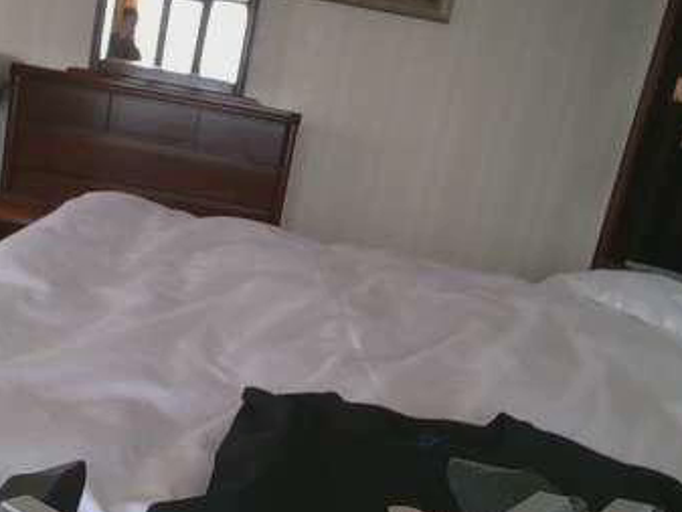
I'd like to know which is nearer the camera: the shirt seen at (425, 488) or the point at (160, 282). the shirt seen at (425, 488)
What is the Euclidean distance between the point at (140, 266) and the shirt seen at (425, 488)? Roughly is fine. Don't use digits. sixty-eight centimetres
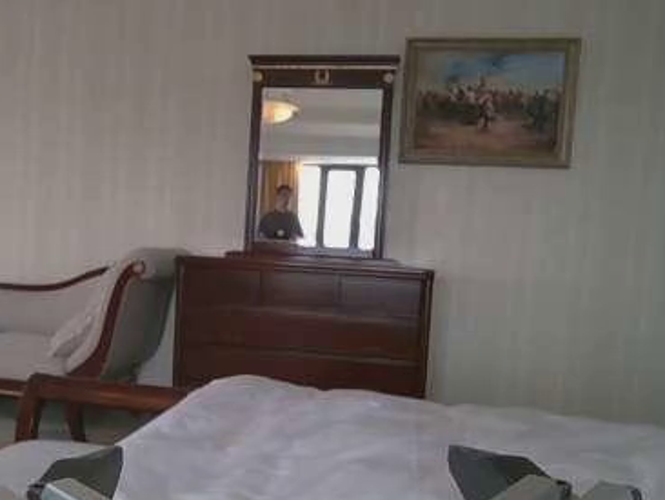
I'd like to know which is nearer the camera: the bed seen at (391, 453) or the point at (547, 11). the bed seen at (391, 453)
What is the Euclidean distance between the point at (416, 197) and the bed seen at (391, 453)? Roughly is fine. Don't use digits. two hundred fifty centimetres
